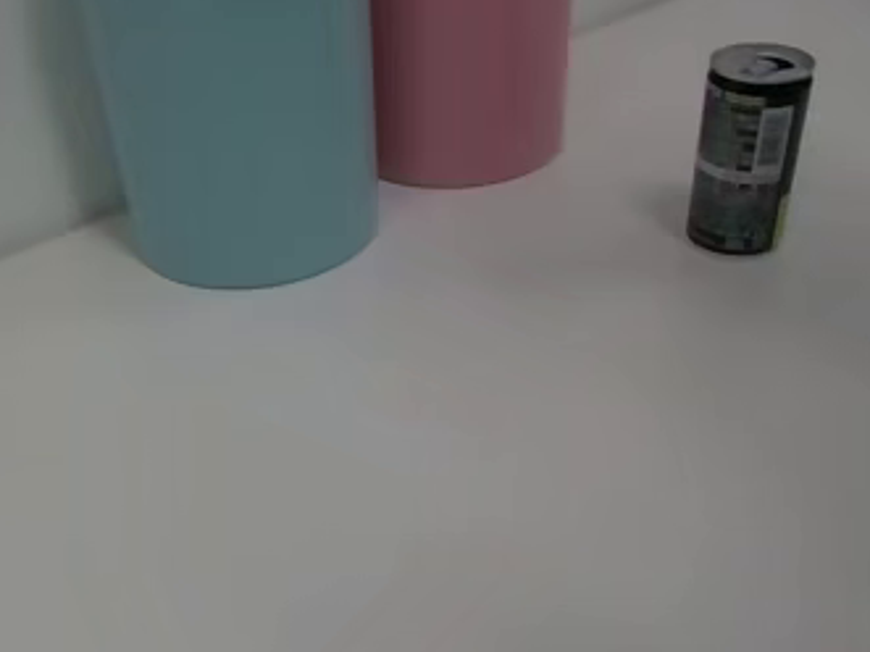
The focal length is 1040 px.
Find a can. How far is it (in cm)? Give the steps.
Location: (753, 109)
Opposite edges: (734, 254), (765, 46)
Size in pixels = sqrt((765 - 734)**2 + (254 - 46)**2) = 210 px
Actual size ~ 10.8 cm
Distance = focal length * actual size / size in pixels = 1040 * 10.8 / 210 = 53.5 cm
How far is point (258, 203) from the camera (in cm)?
52.7
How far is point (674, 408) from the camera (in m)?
0.457
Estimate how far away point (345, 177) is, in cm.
54.9
